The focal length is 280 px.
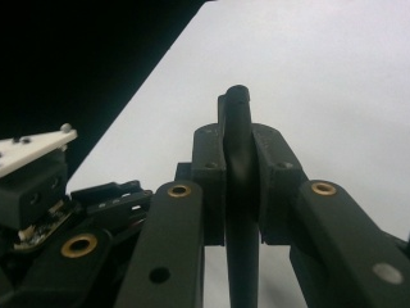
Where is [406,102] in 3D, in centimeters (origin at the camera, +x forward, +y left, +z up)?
(23.4, -17.5, 4.5)

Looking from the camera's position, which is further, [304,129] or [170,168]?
[170,168]

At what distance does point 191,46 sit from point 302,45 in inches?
8.57

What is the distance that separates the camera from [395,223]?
7.70 inches

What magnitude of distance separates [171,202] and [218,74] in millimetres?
366

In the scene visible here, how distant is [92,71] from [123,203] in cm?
77.7

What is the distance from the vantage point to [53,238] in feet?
0.569

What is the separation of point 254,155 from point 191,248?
0.152ft

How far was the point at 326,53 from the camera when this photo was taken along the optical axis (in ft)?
1.027

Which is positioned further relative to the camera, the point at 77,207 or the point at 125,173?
the point at 125,173

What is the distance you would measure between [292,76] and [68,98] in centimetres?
75.6

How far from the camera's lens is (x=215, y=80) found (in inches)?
15.98

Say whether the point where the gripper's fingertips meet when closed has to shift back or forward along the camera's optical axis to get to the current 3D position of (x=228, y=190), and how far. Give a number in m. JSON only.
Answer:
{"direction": "back", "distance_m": 0.022}

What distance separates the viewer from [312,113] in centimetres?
28.3

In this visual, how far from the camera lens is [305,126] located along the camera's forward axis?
0.280 m

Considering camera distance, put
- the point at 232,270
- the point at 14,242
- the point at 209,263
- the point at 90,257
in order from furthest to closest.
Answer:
the point at 209,263 > the point at 14,242 > the point at 232,270 > the point at 90,257

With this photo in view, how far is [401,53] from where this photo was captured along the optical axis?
25.9 centimetres

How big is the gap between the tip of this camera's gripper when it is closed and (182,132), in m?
0.284

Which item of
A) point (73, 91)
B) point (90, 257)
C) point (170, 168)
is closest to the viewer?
point (90, 257)

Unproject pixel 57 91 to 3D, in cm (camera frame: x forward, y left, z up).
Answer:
(85.0, 44.4, 18.7)

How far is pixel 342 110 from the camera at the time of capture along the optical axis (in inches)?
10.43

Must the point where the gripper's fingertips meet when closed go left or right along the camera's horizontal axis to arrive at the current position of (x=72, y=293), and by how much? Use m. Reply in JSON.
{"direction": "left", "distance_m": 0.036}

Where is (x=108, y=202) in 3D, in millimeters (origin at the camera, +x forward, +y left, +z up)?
(206, 70, -35)

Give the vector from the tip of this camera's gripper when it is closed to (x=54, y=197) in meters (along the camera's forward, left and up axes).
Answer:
(0.074, 0.112, -0.022)

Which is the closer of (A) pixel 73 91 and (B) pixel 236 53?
(B) pixel 236 53

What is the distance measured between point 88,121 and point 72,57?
7.74 inches

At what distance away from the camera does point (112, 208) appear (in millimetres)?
198
